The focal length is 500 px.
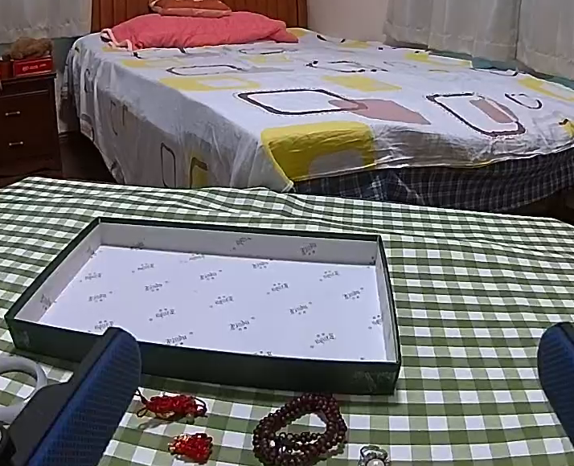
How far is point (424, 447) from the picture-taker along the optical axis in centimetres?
31.1

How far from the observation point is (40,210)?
0.638 m

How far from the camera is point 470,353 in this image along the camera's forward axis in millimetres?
402

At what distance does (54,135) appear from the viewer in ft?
7.059

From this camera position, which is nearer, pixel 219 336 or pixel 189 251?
pixel 219 336

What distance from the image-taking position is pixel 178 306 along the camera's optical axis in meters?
0.461

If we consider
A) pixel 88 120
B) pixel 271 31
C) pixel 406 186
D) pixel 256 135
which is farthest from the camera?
pixel 271 31

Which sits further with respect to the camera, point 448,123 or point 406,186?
point 448,123

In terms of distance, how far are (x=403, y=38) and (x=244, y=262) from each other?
2020 mm

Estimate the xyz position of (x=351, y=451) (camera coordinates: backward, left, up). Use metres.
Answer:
(-0.312, -0.041, -0.150)

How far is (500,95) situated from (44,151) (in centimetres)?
199.9

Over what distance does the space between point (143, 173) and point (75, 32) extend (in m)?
1.442

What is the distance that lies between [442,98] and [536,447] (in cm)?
105.0

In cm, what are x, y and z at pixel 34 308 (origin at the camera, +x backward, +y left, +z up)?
(-41.5, 23.7, -7.3)

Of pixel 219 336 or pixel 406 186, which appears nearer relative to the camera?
pixel 219 336

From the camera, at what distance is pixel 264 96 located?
1015 millimetres

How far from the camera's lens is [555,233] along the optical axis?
0.657 meters

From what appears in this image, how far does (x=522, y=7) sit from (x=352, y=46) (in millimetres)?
890

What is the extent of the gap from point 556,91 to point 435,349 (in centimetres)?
143.4

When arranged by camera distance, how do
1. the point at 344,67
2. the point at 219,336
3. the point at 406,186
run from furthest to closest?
the point at 344,67 → the point at 406,186 → the point at 219,336

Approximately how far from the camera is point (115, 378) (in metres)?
0.100

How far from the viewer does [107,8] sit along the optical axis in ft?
7.546

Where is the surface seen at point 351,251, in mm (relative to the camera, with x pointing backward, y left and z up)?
(-533, -70, -20)
